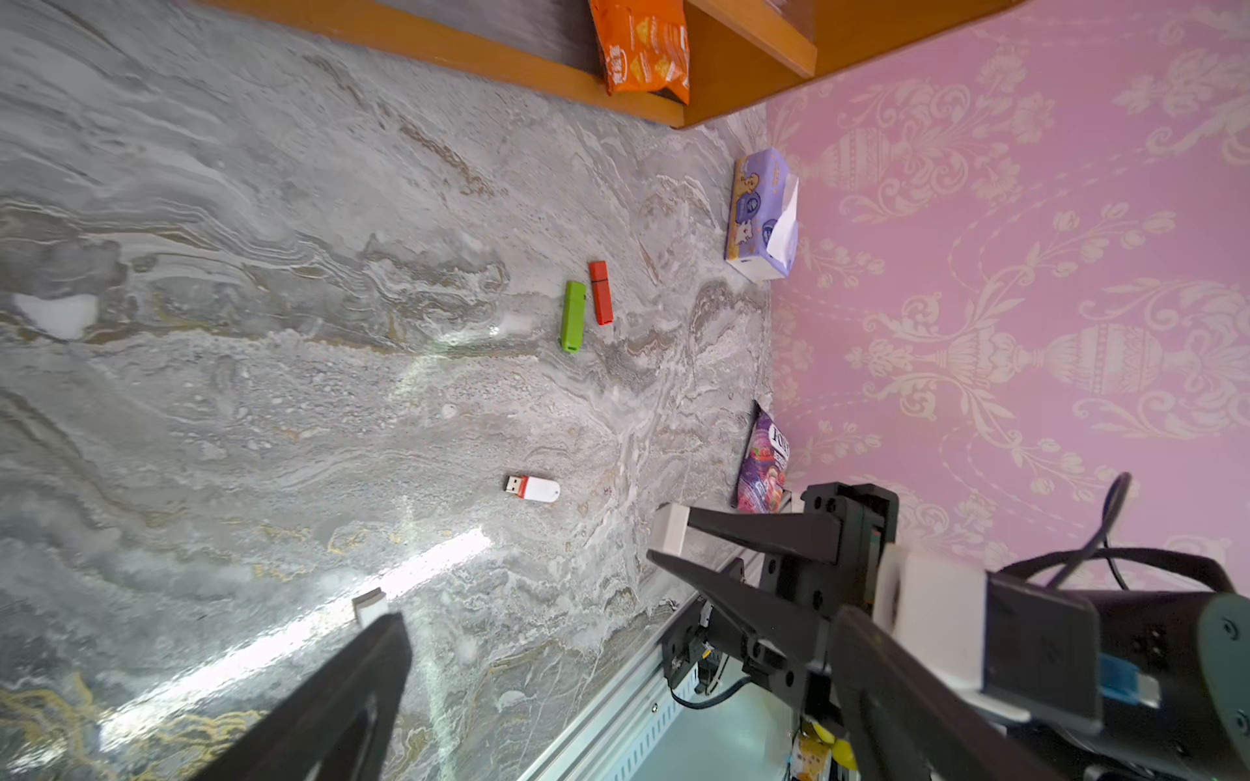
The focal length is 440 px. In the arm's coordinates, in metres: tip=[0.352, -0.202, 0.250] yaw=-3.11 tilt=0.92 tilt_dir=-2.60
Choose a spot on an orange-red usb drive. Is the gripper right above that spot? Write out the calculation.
Orange-red usb drive: pixel (600, 291)
Going straight down, the gripper lands at: (309, 460)
Gap right in the image ≈ 0.232 m
Gap up in the image ≈ 0.109 m
Image right, in the arm's axes = (cos(yaw), sin(yaw)) = (cos(-3.11), sin(-3.11)) = (-1.000, -0.032)
Image up, in the arm's axes = (-sin(yaw), cos(yaw)) = (0.032, -1.000)
Move = gap right * image right + gap up * image up = 0.232 * (-1.000, -0.032) + 0.109 * (0.032, -1.000) = (-0.229, -0.116) m
Target = tip + move = (0.352, -0.202) + (-0.229, -0.116) = (0.123, -0.318) m
Length of the move = sqrt((-0.229)^2 + (-0.116)^2) = 0.257 m
Lined up (within 0.02 m)? 0.257 >= 0.02, so no
